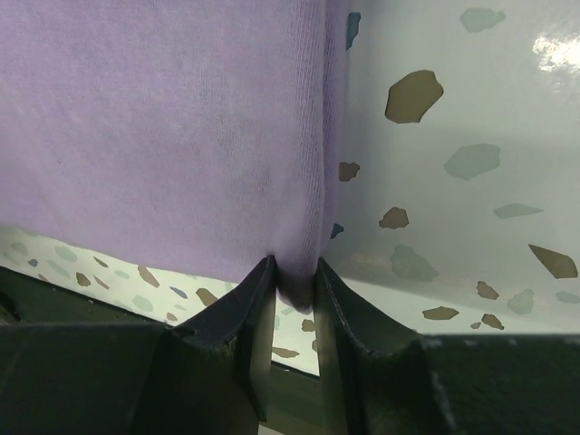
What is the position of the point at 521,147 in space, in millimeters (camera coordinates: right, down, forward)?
(58, -20, 92)

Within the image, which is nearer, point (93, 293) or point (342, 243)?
point (342, 243)

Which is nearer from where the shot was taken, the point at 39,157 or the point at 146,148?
the point at 146,148

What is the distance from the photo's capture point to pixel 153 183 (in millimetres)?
140

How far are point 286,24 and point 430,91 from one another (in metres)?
0.040

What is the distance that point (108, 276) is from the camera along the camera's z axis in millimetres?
231

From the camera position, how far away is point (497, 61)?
0.268 feet

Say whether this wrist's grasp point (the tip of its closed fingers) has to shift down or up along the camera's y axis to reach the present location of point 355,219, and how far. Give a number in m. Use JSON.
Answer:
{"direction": "up", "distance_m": 0.019}

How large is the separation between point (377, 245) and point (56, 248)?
0.212m

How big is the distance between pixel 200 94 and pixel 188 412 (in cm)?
8.8

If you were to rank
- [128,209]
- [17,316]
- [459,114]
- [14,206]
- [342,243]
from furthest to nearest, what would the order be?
1. [17,316]
2. [14,206]
3. [128,209]
4. [342,243]
5. [459,114]

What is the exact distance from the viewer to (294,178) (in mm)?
115

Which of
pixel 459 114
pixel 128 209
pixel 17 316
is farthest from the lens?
pixel 17 316

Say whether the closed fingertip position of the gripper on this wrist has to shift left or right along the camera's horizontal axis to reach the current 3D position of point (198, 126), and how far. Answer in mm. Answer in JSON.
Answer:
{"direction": "left", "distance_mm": 31}

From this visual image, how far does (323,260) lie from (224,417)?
7.9 centimetres

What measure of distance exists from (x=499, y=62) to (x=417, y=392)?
0.078 m

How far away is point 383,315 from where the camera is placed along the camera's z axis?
3.42 inches

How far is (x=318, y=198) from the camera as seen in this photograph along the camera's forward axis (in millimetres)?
117

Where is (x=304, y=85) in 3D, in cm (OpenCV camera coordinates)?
(0.2, -3.7, 9.5)

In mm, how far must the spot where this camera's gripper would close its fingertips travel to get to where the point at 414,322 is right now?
58

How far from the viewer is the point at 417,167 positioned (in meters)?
0.106

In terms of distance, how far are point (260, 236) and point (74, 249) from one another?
5.89 inches

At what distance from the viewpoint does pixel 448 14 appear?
79mm

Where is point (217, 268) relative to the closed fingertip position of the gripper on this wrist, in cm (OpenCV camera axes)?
(-3.7, 0.4, 2.3)

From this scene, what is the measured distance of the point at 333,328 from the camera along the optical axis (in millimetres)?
90

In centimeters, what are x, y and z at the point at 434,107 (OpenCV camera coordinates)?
(3.6, -3.0, 9.3)
